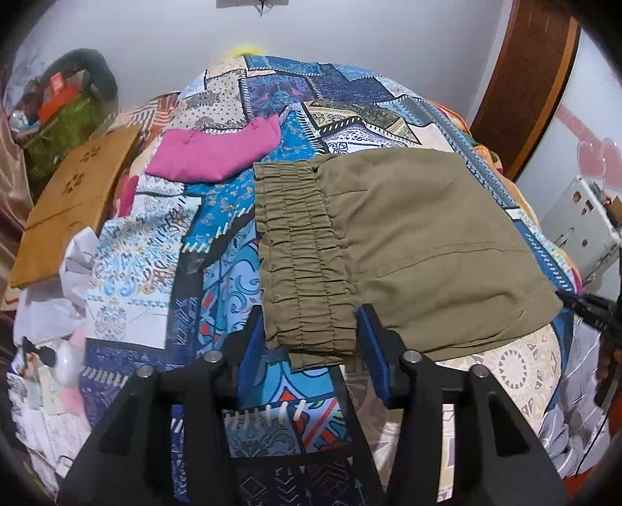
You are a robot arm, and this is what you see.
Estimate depth: the spot at pixel (x=213, y=56). Round it.

About 97 cm.

Estimate depth: the spot at pixel (x=203, y=250). Round it.

About 26 cm.

Estimate depth: the spot at pixel (x=371, y=445). Round it.

About 9 cm.

Estimate depth: the spot at pixel (x=303, y=455). Round it.

About 9 cm.

Estimate depth: the spot at pixel (x=498, y=161). Round it.

About 46 cm.

Estimate depth: the spot at pixel (x=240, y=170). Round it.

About 36 cm.

Checking: how far is the spot at pixel (x=323, y=212) from my camera right now? Round it.

About 17 cm.

